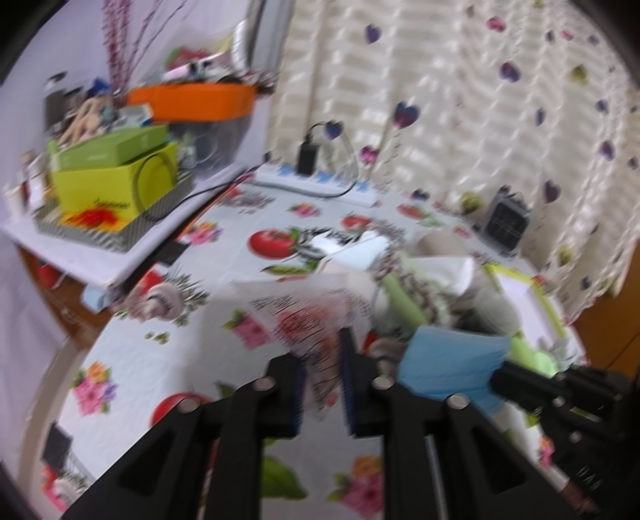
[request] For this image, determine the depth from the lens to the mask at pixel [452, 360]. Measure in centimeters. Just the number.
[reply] 13.7
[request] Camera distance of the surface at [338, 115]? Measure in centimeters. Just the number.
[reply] 48.7
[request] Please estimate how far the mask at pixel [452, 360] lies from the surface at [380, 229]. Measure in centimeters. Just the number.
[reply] 31.6
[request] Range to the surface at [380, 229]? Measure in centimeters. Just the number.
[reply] 42.3
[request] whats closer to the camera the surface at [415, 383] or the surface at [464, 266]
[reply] surface at [415, 383]
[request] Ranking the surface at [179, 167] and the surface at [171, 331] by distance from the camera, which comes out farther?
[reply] surface at [179, 167]
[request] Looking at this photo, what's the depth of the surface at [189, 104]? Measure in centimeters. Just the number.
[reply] 34.2
